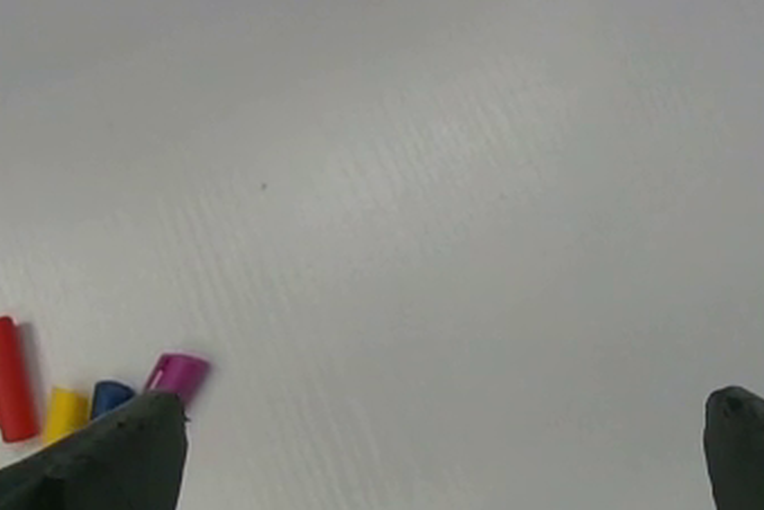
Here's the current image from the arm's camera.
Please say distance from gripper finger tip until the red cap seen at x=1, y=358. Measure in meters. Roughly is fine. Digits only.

0.21

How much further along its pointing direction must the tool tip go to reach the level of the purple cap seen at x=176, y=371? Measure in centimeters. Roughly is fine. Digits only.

9

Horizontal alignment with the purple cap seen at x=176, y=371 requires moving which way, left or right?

left

